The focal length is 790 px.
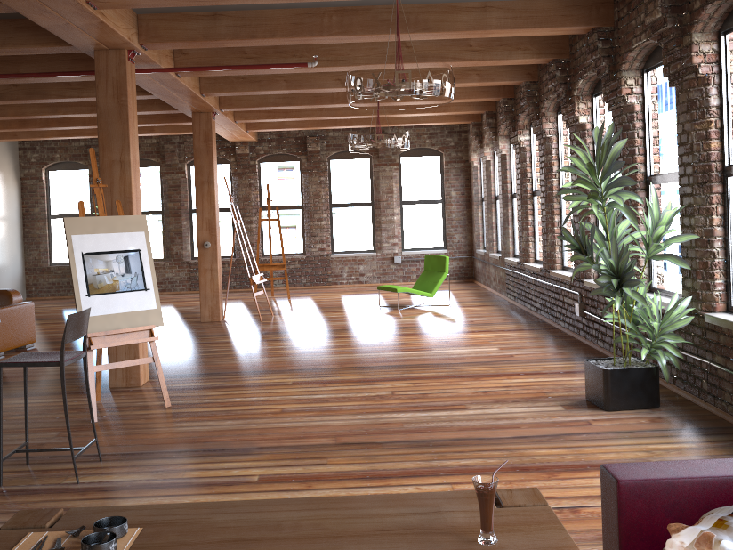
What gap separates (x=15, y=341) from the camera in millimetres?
9534

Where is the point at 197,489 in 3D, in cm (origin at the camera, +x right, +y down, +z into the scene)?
(-94, 119, 446)

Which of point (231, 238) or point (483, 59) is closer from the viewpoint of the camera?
point (483, 59)

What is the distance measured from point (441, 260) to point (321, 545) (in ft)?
33.8

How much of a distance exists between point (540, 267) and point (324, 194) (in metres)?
6.75

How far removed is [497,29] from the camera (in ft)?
23.2

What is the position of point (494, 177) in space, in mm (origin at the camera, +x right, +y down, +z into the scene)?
(2338, -1786, 14374)

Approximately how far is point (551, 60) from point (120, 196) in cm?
484

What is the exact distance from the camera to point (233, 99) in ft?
37.4

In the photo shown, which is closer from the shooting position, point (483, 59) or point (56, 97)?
point (483, 59)

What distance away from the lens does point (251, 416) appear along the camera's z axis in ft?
19.8

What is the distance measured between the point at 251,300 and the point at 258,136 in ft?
12.2

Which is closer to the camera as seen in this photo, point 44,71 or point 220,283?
point 44,71

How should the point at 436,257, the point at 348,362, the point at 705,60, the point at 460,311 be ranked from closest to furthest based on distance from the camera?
1. the point at 705,60
2. the point at 348,362
3. the point at 460,311
4. the point at 436,257

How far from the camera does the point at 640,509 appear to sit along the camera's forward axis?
263 centimetres

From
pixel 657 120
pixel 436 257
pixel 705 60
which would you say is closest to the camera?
pixel 705 60

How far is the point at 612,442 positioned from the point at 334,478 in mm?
1796

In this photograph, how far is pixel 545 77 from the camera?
9625 millimetres

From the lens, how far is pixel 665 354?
19.0ft

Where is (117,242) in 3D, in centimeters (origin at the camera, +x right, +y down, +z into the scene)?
(-204, -27, 643)

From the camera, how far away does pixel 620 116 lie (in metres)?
7.20

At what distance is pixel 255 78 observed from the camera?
9943 millimetres

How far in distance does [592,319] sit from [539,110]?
9.98 feet
